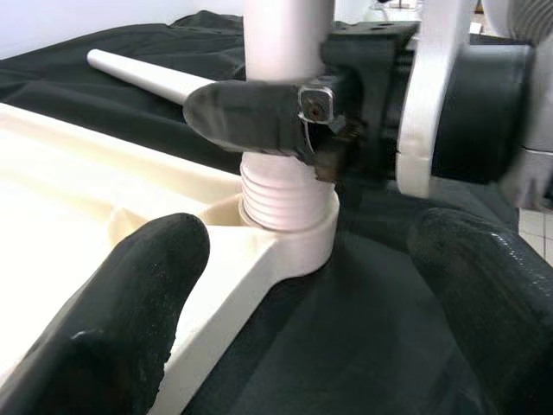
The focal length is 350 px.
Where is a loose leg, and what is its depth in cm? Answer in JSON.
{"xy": [138, 74], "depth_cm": 38.1}
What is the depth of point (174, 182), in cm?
22.2
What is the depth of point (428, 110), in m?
0.104
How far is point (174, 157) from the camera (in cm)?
22.6
